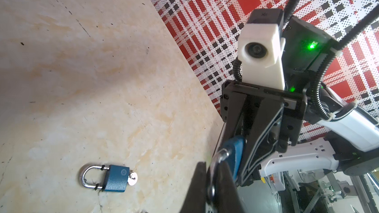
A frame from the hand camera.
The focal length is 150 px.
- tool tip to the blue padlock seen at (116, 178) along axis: 0.105 meters
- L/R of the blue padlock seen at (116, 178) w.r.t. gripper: Left
